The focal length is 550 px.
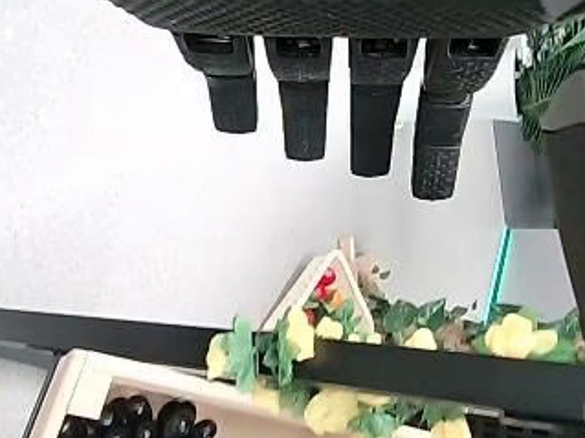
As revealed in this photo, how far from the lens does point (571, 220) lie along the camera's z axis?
0.075 m

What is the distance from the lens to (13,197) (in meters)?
0.740

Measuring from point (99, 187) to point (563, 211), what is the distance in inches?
33.26

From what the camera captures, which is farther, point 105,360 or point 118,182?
point 118,182

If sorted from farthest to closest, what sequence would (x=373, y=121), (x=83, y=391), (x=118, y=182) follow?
(x=118, y=182) → (x=83, y=391) → (x=373, y=121)

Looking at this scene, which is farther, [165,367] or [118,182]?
[118,182]

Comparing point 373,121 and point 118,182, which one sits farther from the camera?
point 118,182

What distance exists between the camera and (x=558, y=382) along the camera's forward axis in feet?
0.877

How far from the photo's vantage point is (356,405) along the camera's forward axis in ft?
1.164

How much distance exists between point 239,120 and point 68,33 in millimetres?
751

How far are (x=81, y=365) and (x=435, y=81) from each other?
0.284m

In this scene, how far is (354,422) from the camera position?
361 mm

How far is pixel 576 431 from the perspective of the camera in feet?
0.866

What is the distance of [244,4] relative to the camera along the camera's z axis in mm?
74

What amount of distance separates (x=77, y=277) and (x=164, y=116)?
313 millimetres

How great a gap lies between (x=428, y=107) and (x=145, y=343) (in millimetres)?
296

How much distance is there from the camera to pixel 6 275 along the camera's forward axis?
72.8 cm

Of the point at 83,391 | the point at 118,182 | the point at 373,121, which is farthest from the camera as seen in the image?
the point at 118,182

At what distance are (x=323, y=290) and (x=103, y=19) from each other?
721 mm

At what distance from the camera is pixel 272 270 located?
4.067 feet

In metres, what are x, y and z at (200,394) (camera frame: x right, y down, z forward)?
(-0.060, 0.117, 0.381)

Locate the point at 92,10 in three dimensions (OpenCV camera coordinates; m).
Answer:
(-0.297, -0.315, 0.845)

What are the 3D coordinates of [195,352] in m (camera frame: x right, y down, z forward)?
(-0.062, 0.086, 0.368)
